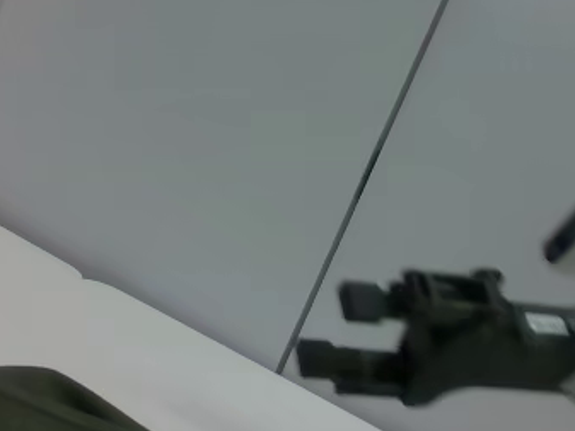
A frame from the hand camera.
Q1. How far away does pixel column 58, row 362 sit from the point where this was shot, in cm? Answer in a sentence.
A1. Pixel column 58, row 362 appears at a camera distance of 68 cm.

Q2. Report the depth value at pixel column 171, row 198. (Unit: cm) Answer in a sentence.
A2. As far as I can tell, pixel column 171, row 198 is 90 cm from the camera.

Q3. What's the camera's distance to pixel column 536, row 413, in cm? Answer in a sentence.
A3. The distance between the lens and pixel column 536, row 413 is 82 cm.

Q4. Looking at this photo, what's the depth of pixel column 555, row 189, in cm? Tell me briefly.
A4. The depth of pixel column 555, row 189 is 82 cm.

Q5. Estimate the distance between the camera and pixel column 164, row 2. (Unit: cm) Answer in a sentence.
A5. Measured from the camera, pixel column 164, row 2 is 90 cm away.

